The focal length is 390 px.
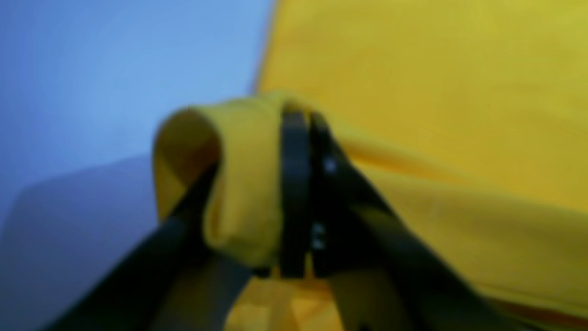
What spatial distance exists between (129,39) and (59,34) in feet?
0.100

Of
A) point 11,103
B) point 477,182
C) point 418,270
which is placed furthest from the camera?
point 477,182

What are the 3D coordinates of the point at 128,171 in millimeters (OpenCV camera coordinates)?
(-75, 3, 175)

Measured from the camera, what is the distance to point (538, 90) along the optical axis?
0.838 ft

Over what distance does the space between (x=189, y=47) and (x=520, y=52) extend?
0.212 m

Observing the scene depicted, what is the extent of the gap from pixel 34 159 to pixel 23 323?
67 mm

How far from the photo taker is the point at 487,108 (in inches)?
9.50

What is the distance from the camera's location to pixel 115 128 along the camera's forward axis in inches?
6.95

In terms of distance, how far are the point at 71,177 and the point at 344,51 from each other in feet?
0.498

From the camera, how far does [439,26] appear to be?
0.241 m

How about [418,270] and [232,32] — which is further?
[232,32]

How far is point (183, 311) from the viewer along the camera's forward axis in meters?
0.068

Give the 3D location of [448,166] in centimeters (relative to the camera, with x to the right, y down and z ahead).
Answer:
(8.8, 0.0, 22.5)

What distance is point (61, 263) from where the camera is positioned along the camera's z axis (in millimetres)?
161

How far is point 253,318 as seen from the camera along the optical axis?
0.180 meters

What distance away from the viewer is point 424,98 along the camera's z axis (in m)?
0.230

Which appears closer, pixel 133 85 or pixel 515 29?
pixel 133 85

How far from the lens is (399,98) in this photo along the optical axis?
0.738 ft

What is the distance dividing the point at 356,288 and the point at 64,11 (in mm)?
183

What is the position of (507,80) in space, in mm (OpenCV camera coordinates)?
(136, -54, 249)

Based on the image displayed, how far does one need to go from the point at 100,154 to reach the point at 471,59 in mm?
219

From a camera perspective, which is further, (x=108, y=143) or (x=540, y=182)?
(x=540, y=182)

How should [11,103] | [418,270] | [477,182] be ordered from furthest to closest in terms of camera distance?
1. [477,182]
2. [11,103]
3. [418,270]
